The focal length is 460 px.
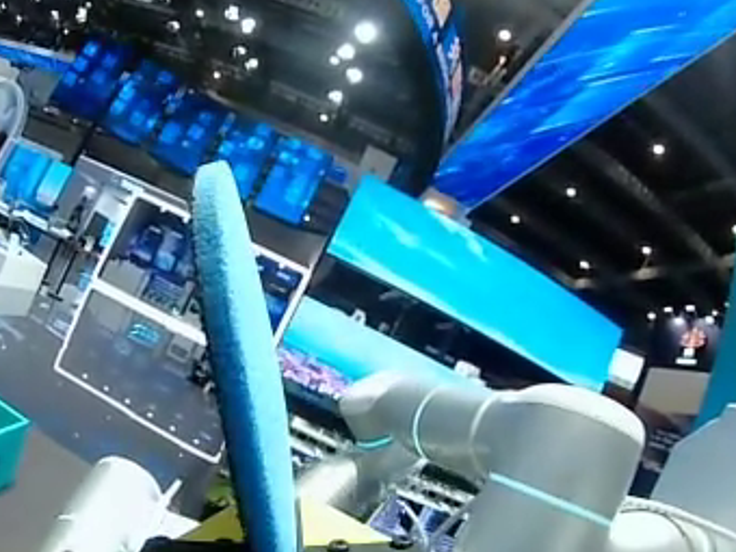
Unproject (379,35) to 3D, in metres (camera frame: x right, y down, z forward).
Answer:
(0.220, -2.798, 4.823)

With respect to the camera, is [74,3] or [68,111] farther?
[68,111]

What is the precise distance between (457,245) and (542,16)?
3238 millimetres

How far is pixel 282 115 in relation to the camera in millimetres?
6771

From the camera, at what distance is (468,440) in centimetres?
40.1

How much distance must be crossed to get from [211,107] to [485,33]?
4.259 meters

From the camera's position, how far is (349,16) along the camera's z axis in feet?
15.381

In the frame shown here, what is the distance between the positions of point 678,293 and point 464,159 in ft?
13.772

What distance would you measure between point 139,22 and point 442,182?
5.129 meters

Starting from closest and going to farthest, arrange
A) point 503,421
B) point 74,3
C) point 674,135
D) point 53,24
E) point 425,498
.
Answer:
1. point 503,421
2. point 425,498
3. point 674,135
4. point 74,3
5. point 53,24

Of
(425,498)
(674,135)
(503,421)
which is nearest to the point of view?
(503,421)

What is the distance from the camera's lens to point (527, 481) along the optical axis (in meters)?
0.298

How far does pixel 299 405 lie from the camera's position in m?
2.400

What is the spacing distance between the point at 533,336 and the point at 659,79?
9.268 feet

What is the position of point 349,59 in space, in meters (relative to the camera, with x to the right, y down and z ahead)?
(-0.154, -2.754, 5.369)

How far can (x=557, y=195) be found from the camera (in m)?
6.217

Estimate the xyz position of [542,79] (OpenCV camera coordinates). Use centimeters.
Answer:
(178.1, -198.6, 406.7)

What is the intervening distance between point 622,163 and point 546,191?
52.42 inches

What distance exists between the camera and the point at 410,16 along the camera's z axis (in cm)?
431.1

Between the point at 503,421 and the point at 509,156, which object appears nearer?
the point at 503,421

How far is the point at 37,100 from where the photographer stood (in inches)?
222.45

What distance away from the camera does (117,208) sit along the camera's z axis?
6001 millimetres

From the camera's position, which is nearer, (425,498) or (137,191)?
(425,498)
